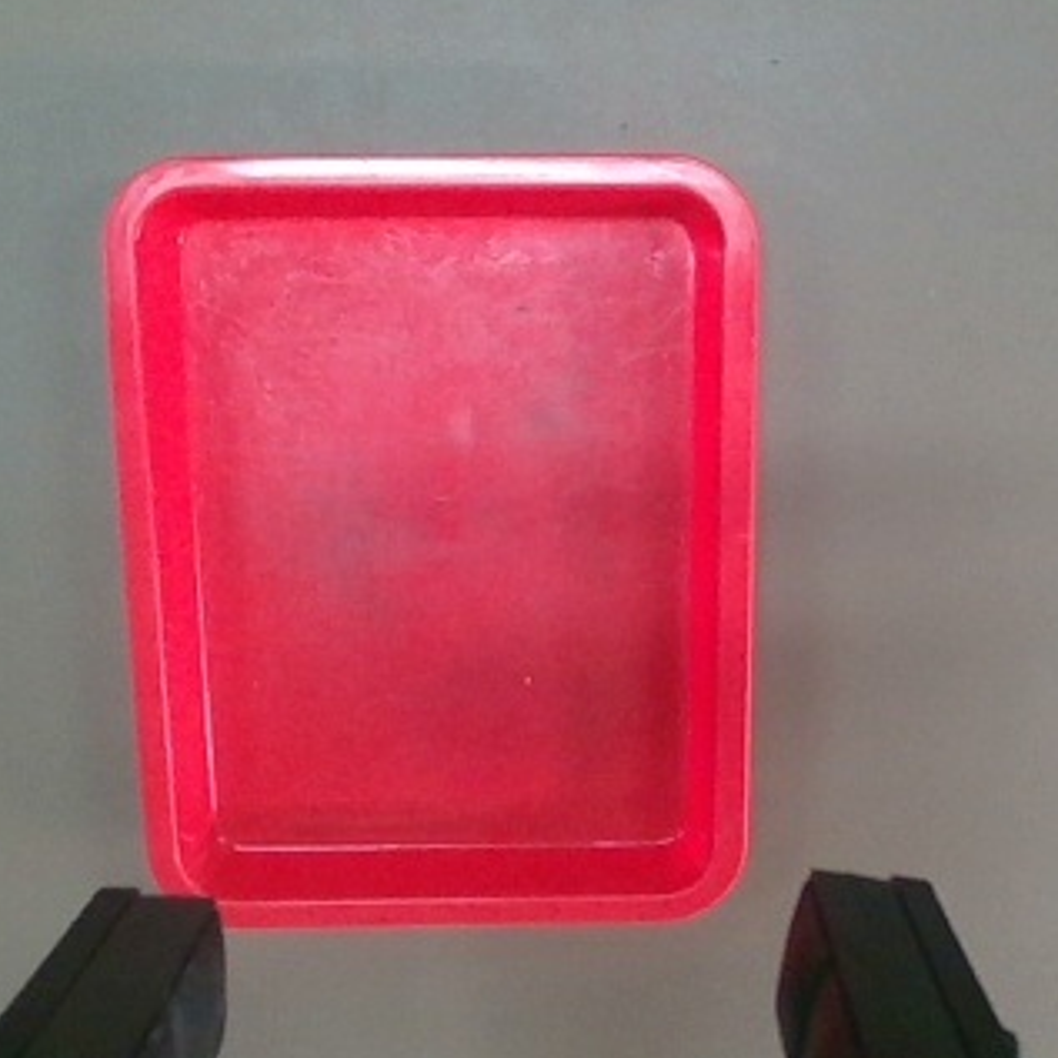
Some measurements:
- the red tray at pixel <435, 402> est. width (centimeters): 26.3
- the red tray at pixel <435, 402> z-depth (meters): 0.559
